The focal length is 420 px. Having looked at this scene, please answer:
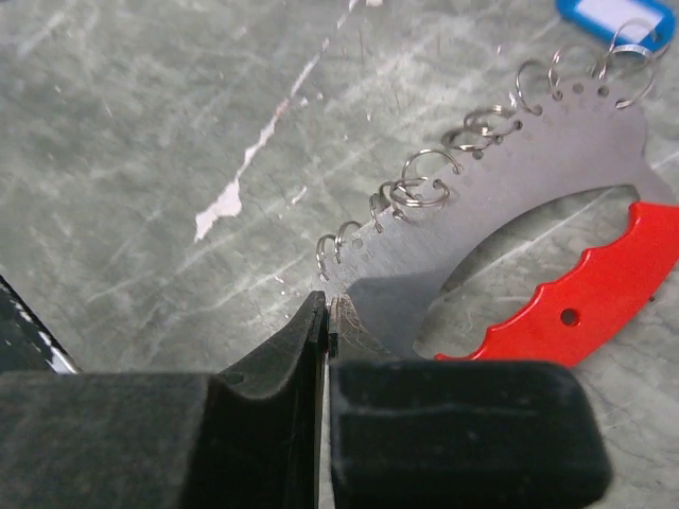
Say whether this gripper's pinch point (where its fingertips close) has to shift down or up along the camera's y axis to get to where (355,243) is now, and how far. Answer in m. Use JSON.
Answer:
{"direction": "up", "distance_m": 0.020}

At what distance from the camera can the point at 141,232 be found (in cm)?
23.3

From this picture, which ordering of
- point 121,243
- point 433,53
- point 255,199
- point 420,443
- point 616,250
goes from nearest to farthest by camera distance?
point 420,443, point 616,250, point 433,53, point 255,199, point 121,243

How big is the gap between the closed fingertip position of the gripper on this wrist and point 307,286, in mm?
53

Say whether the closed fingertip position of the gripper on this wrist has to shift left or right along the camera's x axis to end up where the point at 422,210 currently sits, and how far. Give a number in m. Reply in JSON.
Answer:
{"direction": "right", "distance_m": 0.034}

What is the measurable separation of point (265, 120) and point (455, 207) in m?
0.109

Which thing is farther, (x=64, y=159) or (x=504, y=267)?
(x=64, y=159)

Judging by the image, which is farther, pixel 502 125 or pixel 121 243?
pixel 121 243

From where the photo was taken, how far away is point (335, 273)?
0.595ft

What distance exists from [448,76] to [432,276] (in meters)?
0.092

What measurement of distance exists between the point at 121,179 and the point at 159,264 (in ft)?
0.192

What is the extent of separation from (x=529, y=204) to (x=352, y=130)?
0.087 meters

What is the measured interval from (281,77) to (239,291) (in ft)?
0.367

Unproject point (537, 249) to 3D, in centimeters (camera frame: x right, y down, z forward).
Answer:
(7.8, -0.1, 17.1)

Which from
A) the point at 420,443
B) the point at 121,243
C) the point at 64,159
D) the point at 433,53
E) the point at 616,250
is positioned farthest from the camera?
the point at 64,159

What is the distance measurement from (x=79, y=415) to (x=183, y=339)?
0.201 metres

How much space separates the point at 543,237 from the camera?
0.170m

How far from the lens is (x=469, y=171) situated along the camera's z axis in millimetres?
169

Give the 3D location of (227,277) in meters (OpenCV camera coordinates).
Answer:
(-0.061, 0.013, 0.213)

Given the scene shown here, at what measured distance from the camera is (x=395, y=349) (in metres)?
0.176

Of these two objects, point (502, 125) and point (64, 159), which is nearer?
point (502, 125)

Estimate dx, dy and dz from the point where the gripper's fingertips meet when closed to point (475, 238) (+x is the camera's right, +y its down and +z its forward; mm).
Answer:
(55, -22, 20)

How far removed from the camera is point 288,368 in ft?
0.264

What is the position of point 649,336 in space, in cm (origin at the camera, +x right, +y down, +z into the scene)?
(11.4, 3.2, 15.6)

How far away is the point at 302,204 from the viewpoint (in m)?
0.204

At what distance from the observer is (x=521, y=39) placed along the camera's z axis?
7.11 inches

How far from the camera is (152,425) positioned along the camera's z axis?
0.031 meters
